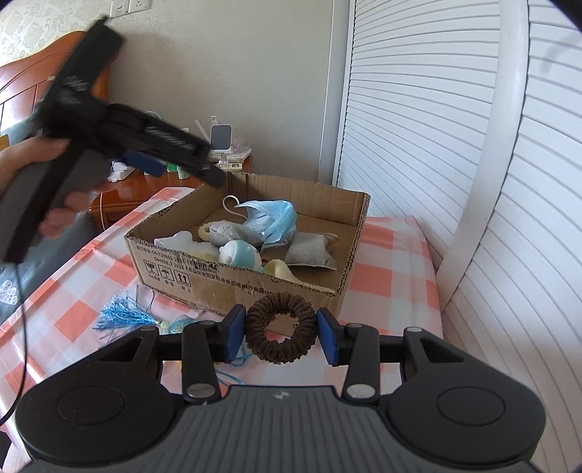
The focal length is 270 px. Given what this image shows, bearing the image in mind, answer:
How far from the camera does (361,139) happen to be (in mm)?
770

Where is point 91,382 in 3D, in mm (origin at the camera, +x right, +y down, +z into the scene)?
(-47, 33, 48)

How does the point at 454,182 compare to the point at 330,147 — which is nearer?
the point at 454,182

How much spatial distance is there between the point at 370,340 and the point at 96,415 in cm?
8.3

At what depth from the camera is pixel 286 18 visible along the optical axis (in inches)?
27.82

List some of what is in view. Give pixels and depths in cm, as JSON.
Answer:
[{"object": "blue tassel", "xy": [126, 315], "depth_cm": 28.4}, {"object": "open cardboard box", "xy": [233, 280], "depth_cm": 25.1}, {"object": "brown knitted hair scrunchie", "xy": [280, 329], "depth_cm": 27.2}, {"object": "pink-checked worktop", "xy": [393, 269], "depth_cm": 37.0}]

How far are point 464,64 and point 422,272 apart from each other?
13.81 inches

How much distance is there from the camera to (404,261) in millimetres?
386

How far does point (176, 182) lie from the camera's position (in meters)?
0.751

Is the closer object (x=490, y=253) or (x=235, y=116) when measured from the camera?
(x=490, y=253)

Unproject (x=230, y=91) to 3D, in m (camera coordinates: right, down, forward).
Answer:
(-0.191, -0.583, 0.864)

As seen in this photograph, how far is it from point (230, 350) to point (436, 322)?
293mm

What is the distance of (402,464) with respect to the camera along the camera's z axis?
3.3 centimetres

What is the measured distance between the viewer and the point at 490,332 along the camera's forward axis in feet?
0.829

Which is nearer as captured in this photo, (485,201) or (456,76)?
(485,201)

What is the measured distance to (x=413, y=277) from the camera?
0.358 metres

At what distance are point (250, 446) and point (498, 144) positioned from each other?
0.359 metres

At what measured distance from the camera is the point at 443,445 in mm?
35
